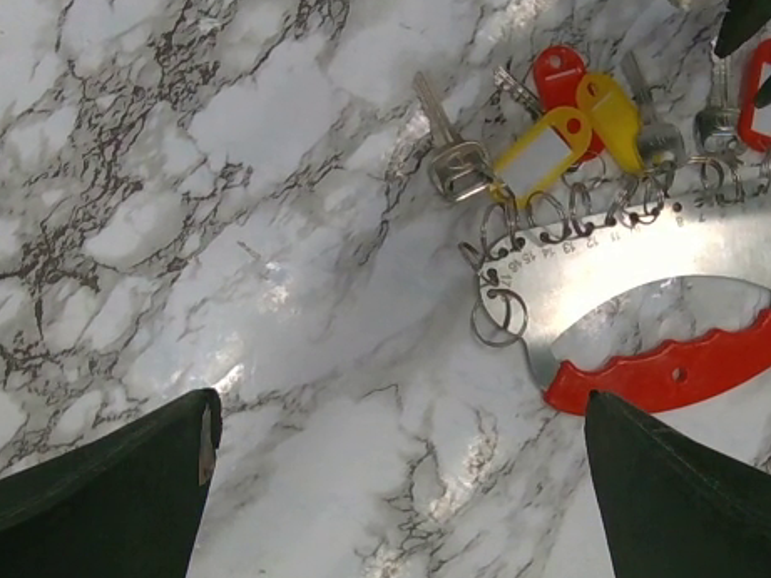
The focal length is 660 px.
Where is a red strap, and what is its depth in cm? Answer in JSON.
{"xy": [678, 375], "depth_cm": 28.2}
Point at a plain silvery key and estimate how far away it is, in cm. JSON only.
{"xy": [462, 172], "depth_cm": 26.7}
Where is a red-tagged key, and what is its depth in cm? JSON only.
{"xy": [763, 124], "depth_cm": 28.1}
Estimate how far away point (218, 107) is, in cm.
25.3
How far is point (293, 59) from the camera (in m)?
0.26
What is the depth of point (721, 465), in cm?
9.8
